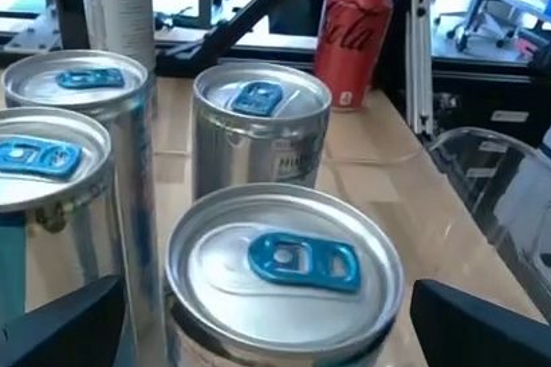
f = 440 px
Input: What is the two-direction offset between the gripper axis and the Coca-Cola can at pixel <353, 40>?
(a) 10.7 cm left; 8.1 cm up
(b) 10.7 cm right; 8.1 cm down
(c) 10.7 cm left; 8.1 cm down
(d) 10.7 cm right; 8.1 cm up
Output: d
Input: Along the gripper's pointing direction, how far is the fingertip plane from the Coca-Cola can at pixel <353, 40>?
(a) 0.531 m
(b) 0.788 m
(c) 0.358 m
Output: c
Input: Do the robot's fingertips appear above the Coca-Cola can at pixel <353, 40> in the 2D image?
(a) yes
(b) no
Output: b
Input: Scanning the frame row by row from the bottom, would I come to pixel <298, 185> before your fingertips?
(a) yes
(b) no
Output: b
